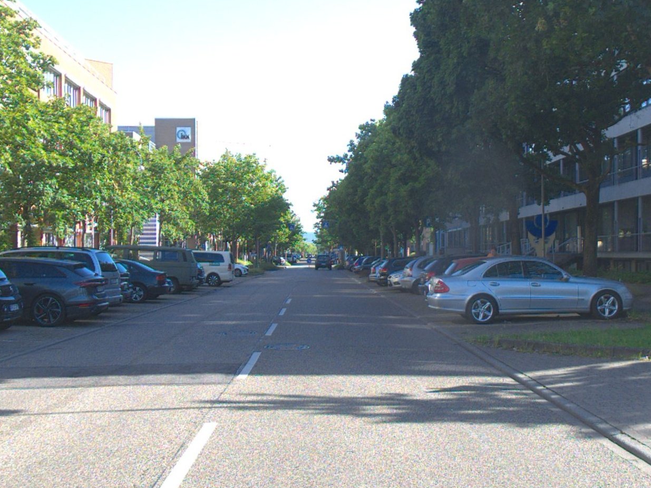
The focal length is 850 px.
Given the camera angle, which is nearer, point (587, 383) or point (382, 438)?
point (382, 438)

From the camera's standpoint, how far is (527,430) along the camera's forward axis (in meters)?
7.67

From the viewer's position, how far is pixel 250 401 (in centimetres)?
904

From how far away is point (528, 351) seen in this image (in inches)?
526

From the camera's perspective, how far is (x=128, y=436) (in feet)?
23.7

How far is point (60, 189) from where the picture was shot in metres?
41.2

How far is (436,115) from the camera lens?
90.0ft

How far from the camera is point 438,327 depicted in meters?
18.9

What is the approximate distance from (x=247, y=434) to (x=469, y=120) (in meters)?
16.6

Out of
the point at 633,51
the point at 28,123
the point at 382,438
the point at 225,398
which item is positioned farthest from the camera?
the point at 28,123

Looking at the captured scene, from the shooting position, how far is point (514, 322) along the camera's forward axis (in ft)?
63.4

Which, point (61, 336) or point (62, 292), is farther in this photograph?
point (62, 292)

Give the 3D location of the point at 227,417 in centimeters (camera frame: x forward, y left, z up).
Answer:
(812, 93, -158)

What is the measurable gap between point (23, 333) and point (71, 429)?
10.8 meters

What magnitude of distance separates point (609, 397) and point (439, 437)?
8.88ft

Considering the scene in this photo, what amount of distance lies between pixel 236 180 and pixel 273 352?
62570 millimetres

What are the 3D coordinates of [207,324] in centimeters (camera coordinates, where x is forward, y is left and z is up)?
(1974, 273, -177)

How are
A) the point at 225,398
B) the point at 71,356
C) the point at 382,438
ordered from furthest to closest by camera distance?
the point at 71,356 → the point at 225,398 → the point at 382,438

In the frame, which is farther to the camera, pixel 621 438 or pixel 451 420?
pixel 451 420

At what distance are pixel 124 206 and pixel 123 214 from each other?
9.60 feet

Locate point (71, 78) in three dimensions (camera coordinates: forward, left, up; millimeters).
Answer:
(60126, 17770, 11075)

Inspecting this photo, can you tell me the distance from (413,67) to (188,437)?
23222mm

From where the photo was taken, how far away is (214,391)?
380 inches
